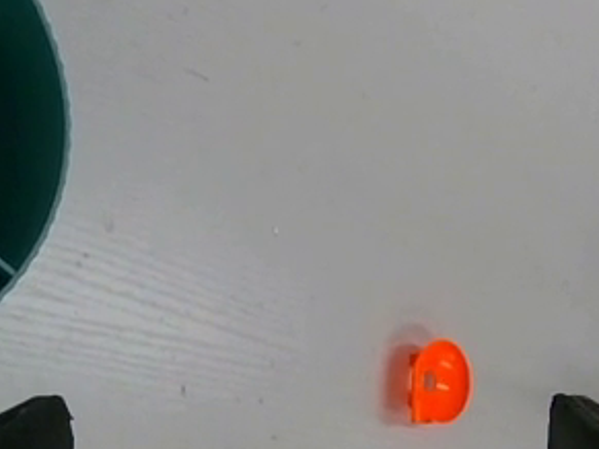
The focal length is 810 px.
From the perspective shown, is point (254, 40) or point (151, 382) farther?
point (254, 40)

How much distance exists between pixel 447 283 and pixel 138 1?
0.777 feet

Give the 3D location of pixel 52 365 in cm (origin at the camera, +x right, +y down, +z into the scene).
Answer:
(-9.9, 5.7, 32.4)

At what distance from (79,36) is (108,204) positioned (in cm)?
7.2

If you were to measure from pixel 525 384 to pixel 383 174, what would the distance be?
0.18 m

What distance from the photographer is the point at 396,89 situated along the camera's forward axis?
18.96 inches

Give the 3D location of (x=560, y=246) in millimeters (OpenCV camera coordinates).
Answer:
(188, 16, 573)

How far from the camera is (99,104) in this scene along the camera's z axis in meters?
0.36

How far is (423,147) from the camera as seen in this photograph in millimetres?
490

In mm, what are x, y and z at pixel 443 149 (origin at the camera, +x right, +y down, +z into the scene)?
(89, -45, 502)

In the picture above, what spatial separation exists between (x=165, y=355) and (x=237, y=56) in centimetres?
15.2

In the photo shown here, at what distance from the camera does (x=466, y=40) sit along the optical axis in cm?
53.2

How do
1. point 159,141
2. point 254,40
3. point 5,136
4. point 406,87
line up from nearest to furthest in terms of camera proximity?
point 5,136 < point 159,141 < point 254,40 < point 406,87

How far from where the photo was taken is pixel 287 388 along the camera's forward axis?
0.40 meters

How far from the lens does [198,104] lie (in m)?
0.39

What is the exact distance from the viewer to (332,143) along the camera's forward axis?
44.2 cm

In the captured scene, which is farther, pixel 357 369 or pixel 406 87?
pixel 406 87

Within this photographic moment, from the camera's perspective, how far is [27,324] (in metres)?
0.32

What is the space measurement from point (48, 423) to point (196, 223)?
240 mm

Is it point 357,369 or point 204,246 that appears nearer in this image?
point 204,246

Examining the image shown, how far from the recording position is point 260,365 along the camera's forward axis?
15.30 inches

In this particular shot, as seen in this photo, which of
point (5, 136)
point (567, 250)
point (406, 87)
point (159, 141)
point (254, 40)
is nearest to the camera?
point (5, 136)

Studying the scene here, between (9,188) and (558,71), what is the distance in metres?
0.45
